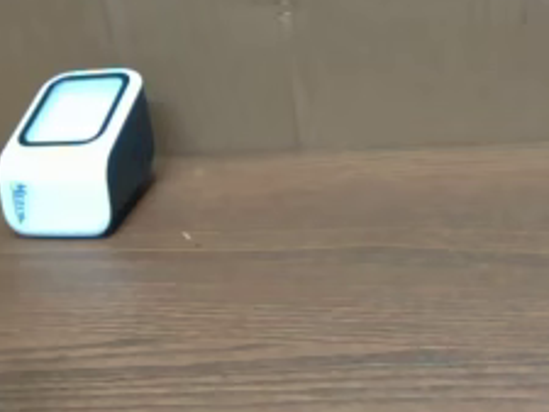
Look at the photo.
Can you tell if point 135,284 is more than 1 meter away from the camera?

nope

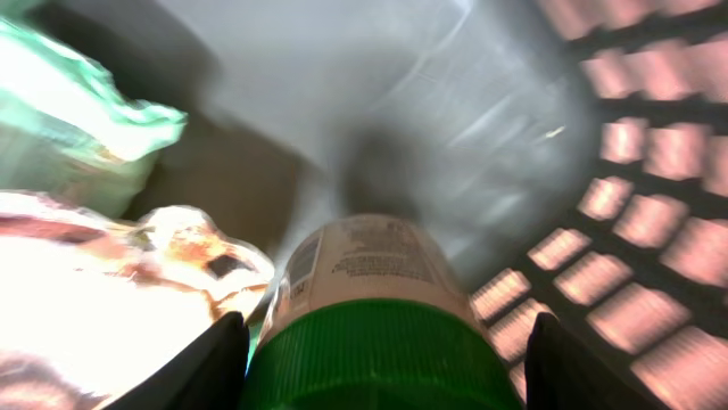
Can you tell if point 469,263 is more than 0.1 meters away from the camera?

yep

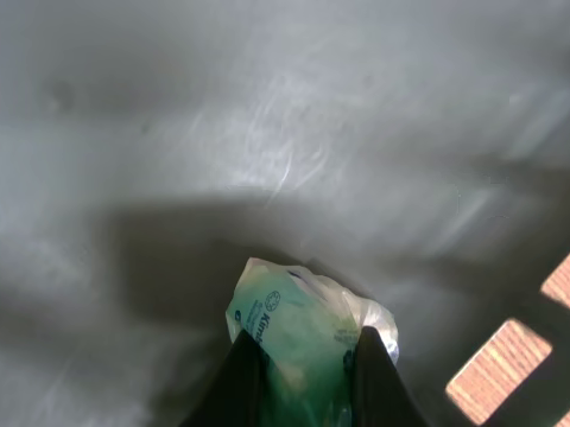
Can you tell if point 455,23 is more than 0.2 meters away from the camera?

nope

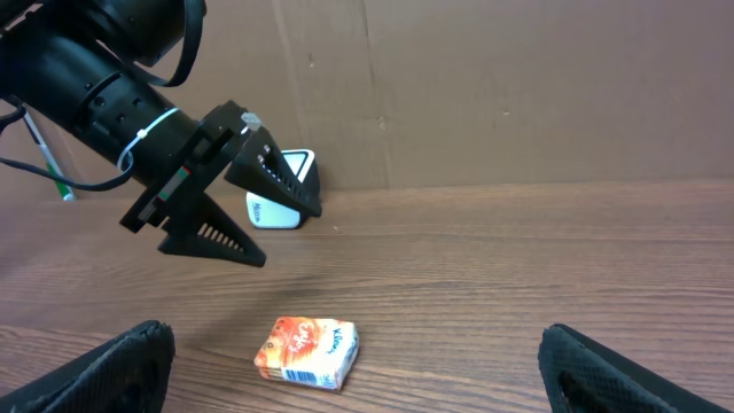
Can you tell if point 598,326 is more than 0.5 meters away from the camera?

nope

